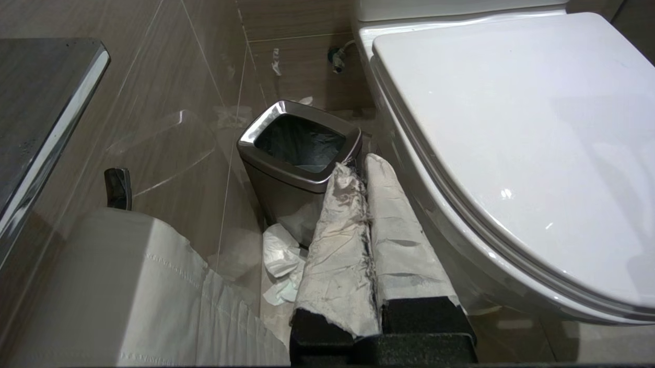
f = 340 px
<question>When you look at this picture and think about how far things are from the camera, which would you say is nearer, the spot at pixel (x=452, y=101) or the spot at pixel (x=213, y=171)?</question>
<answer>spot at pixel (x=452, y=101)</answer>
<question>what depth is the spot at pixel (x=174, y=17) at
Answer in centimeters. Number only.</question>
<answer>50.2</answer>
<question>Camera distance of the spot at pixel (x=545, y=301) in centimeters? Number only.</question>
<answer>37.3</answer>
<question>What depth does the camera see the spot at pixel (x=445, y=74) at in centimeters? Number only.</question>
<answer>53.1</answer>
<question>Tell me how far into the scene the spot at pixel (x=353, y=95) sits, measured from the camera. Answer in centimeters. Number only.</question>
<answer>115.2</answer>
<question>How far back from the lens is the spot at pixel (x=571, y=216) in centimeters? Number only.</question>
<answer>38.5</answer>
<question>What is the true 3D distance from the spot at pixel (x=213, y=171) to the spot at pixel (x=571, y=216) in centimeters? Number only.</question>
<answer>53.0</answer>
